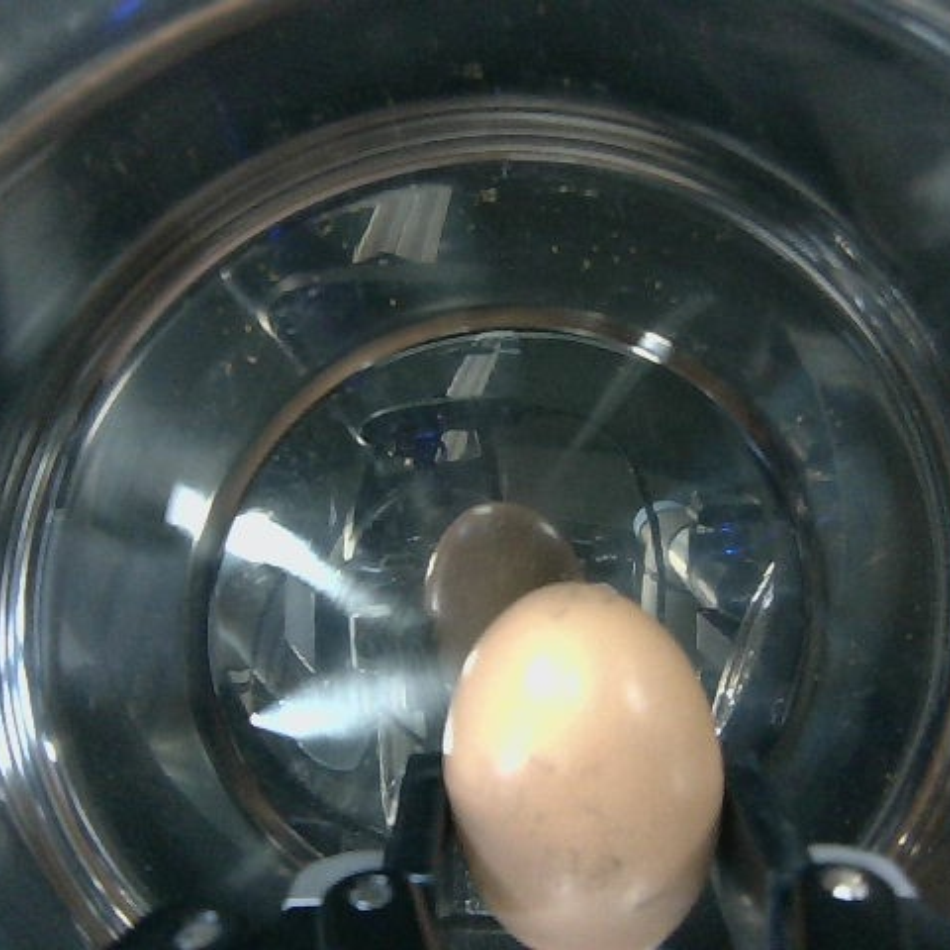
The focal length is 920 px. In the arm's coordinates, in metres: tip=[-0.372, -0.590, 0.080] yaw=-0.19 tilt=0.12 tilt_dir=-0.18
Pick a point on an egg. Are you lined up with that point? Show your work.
Egg: pixel (582, 753)
Spot straight below the gripper: (576, 806)
Offset right in the image: about -0.006 m
Offset up in the image: about 0.023 m
Image right, in the arm's axes = (cos(yaw), sin(yaw)) = (cos(-0.19), sin(-0.19)) = (0.982, -0.189)
Image up, in the arm's axes = (-sin(yaw), cos(yaw)) = (0.189, 0.982)
Move = offset right * image right + offset up * image up = -0.006 * (0.982, -0.189) + 0.023 * (0.189, 0.982) = (-0.002, 0.024) m
Target = tip + move = (-0.372, -0.590) + (-0.002, 0.024) = (-0.374, -0.566) m
Distance to move = sqrt((-0.002)^2 + 0.024^2) = 0.024 m
Lined up (within 0.02 m)? 0.024 >= 0.02, so no
